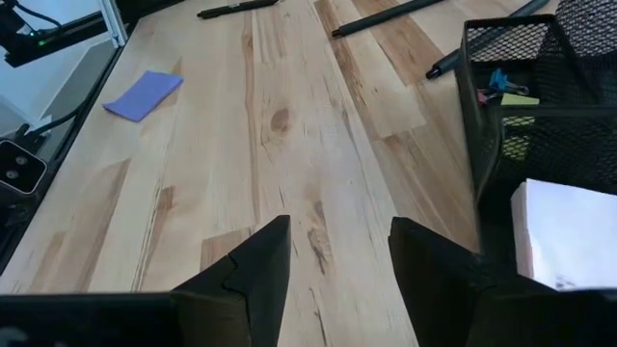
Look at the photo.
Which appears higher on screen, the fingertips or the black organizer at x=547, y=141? In the picture, the black organizer at x=547, y=141 appears higher than the fingertips.
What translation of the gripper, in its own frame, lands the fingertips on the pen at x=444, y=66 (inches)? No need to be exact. Shift 4 inches to the right, 2 inches up and 7 inches forward.
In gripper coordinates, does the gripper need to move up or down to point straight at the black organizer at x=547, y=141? You'd move up.
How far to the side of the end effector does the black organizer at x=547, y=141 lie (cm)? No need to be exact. 9 centimeters to the right or so.
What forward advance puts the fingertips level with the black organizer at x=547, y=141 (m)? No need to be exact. 0.04 meters ahead.
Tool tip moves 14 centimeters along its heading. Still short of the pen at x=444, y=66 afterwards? Yes.
